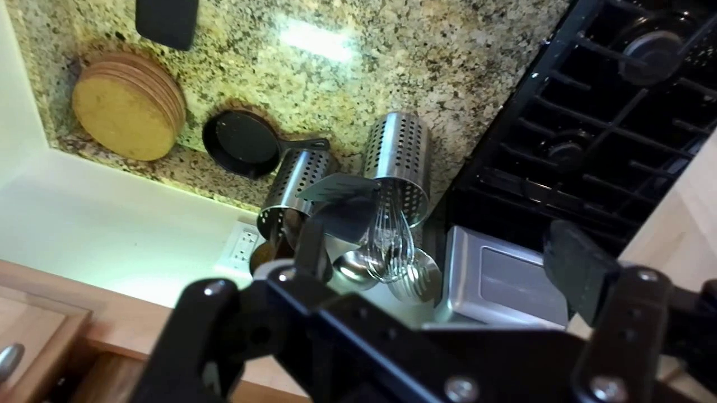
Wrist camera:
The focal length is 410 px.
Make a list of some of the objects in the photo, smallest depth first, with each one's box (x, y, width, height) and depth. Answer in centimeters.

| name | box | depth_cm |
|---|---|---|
| wooden cabinet | [0, 286, 90, 117] | 29.5 |
| black spatula | [312, 195, 66, 49] | 57.2 |
| black gas stove | [424, 0, 293, 260] | 64.5 |
| perforated metal utensil holder | [362, 112, 68, 115] | 66.0 |
| black rectangular object | [135, 0, 64, 51] | 66.4 |
| metal ladle | [332, 246, 47, 44] | 66.8 |
| metal whisk | [366, 179, 49, 104] | 67.9 |
| round cork trivet | [87, 62, 93, 70] | 70.0 |
| round cork trivet | [102, 53, 84, 72] | 72.5 |
| round cork trivet | [72, 74, 104, 87] | 73.7 |
| perforated metal utensil holder | [257, 149, 80, 91] | 77.0 |
| white power outlet | [215, 222, 48, 55] | 78.5 |
| small black skillet | [202, 110, 128, 70] | 83.3 |

